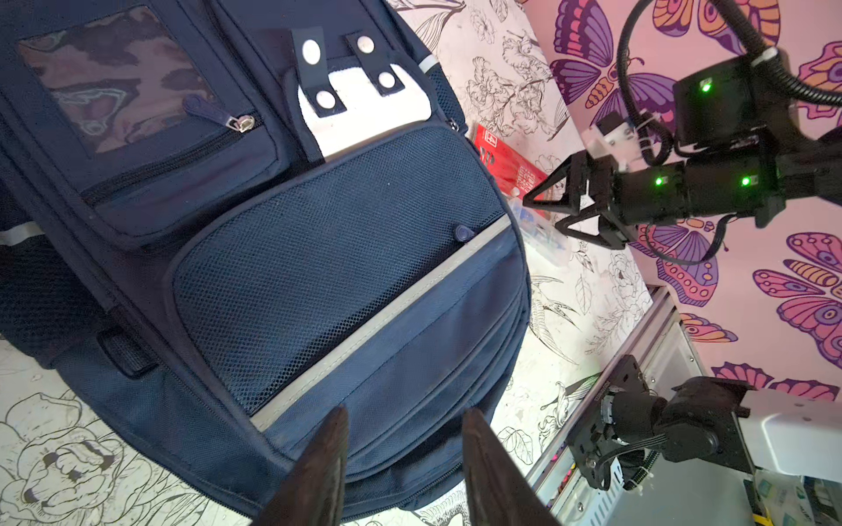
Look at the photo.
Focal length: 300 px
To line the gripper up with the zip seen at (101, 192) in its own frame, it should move 17.4 cm to the left and 4.2 cm up.
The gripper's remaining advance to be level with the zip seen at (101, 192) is 10.9 cm.
